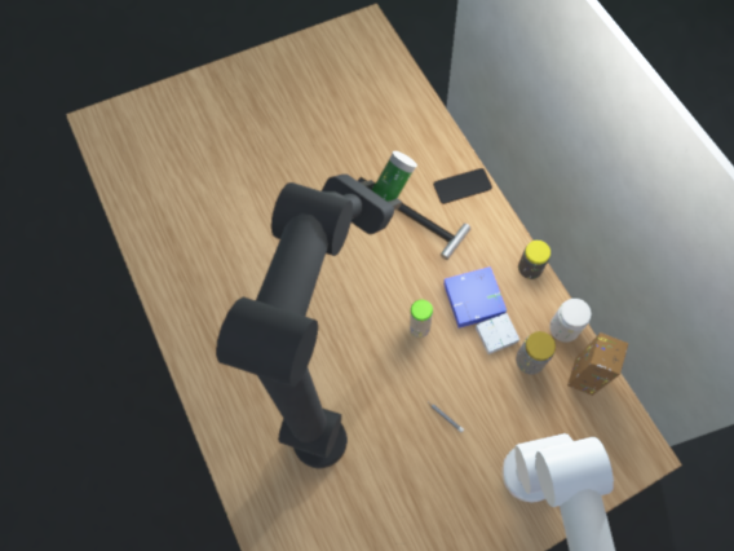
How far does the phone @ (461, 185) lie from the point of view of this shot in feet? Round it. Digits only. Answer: 6
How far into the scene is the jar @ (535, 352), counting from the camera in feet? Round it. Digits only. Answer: 5
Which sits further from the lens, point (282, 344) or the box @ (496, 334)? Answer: box @ (496, 334)
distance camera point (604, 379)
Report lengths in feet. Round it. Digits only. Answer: 4
